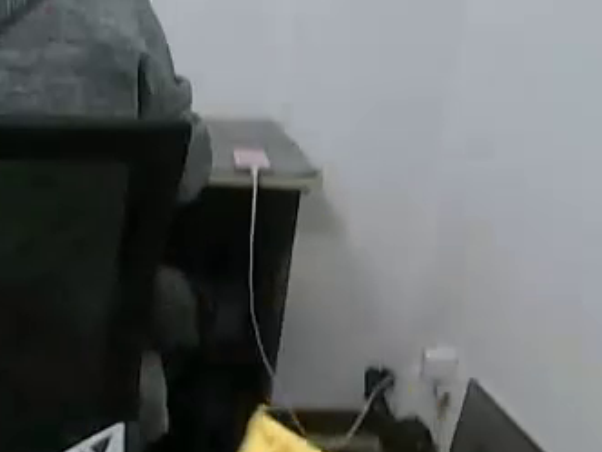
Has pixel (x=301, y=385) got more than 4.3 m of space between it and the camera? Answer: No
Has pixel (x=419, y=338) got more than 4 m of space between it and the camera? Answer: No
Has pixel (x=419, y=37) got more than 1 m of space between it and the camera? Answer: Yes
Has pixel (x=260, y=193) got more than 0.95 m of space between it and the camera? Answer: Yes
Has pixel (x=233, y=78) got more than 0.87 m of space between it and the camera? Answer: Yes
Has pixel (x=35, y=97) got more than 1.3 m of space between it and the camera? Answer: No
